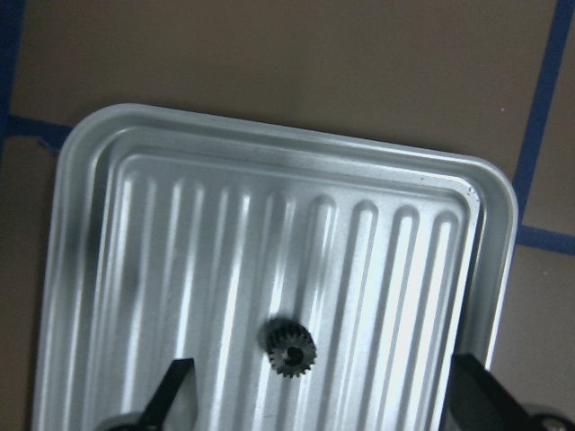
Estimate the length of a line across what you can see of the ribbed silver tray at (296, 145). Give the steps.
Real span ≈ 20.4 cm
Edges: (47, 264), (499, 307)
Span in pixels = √((499 − 47)² + (307 − 264)²) = 454 px
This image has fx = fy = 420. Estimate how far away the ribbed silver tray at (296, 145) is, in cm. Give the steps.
Distance = focal length × real span / span in pixels = 420 × 20.4 / 454 = 18.9 cm
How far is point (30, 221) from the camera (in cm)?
17.5
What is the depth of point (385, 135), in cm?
19.4
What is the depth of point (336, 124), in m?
0.190
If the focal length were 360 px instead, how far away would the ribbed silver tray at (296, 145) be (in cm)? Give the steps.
Distance = focal length × real span / span in pixels = 360 × 20.4 / 454 = 16.2 cm
